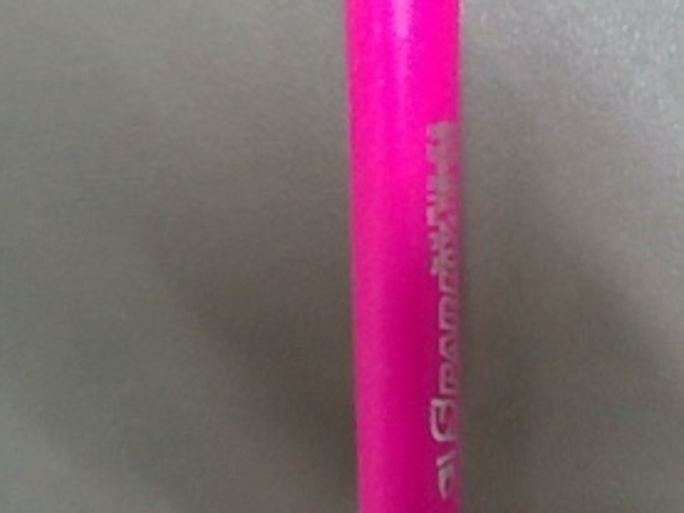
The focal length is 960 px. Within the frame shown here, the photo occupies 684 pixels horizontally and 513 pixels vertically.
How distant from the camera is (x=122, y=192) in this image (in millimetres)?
163

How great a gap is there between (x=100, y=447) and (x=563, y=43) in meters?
0.104

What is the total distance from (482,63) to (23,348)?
9.1 cm

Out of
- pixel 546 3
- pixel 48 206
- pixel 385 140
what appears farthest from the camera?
pixel 48 206

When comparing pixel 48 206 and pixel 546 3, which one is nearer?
pixel 546 3

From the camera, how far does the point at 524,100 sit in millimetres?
149

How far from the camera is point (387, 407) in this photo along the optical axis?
0.436 ft

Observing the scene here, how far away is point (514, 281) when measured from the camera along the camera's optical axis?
0.509 feet

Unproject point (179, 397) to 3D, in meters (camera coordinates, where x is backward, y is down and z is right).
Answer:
(-0.169, 0.024, -0.027)

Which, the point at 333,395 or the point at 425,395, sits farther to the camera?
the point at 333,395

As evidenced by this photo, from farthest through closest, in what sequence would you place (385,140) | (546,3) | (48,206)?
(48,206) > (546,3) > (385,140)

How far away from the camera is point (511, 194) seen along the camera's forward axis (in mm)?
152

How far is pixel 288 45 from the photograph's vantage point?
0.153m

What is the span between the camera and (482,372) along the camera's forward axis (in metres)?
0.159

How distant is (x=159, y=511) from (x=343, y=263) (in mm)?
56

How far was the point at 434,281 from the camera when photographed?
0.127 meters

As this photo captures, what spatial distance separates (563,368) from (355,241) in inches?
1.88

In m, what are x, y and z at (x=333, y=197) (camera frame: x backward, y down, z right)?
(-0.157, -0.010, -0.001)

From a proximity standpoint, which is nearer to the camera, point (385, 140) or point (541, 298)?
point (385, 140)

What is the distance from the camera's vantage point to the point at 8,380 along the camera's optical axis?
174 millimetres

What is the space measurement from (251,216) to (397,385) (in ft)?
0.143

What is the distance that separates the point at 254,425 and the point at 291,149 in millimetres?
48

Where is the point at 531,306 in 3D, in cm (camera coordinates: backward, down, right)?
(-15.5, 0.8, 3.1)
